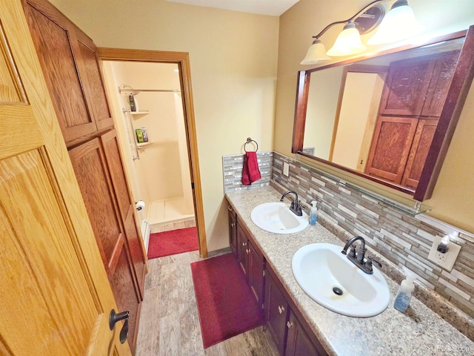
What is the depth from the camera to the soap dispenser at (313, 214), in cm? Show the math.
Opposite edges: (314, 200), (312, 225)
Real size across the view: about 18.8 cm
Size in pixels = sqrt((314 - 312)^2 + (225 - 200)^2) = 25 px
Focal length: about 190 px
Distance = focal length * real size / size in pixels = 190 * 18.8 / 25 = 142.9 cm
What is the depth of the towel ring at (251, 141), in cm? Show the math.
Opposite edges: (247, 137), (256, 152)
Real size across the view: about 18.0 cm
Size in pixels = sqrt((256 - 247)^2 + (152 - 137)^2) = 17 px
Distance = focal length * real size / size in pixels = 190 * 18.0 / 17 = 201.2 cm
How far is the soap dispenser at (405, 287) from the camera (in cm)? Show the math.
Opposite edges: (410, 270), (399, 311)
Real size across the view: about 18.0 cm
Size in pixels = sqrt((410 - 399)^2 + (311 - 270)^2) = 42 px
Distance = focal length * real size / size in pixels = 190 * 18.0 / 42 = 81.4 cm
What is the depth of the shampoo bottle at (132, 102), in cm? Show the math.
Opposite edges: (130, 92), (134, 112)
Real size across the view: about 29.1 cm
Size in pixels = sqrt((134 - 130)^2 + (112 - 92)^2) = 20 px
Distance = focal length * real size / size in pixels = 190 * 29.1 / 20 = 276.4 cm
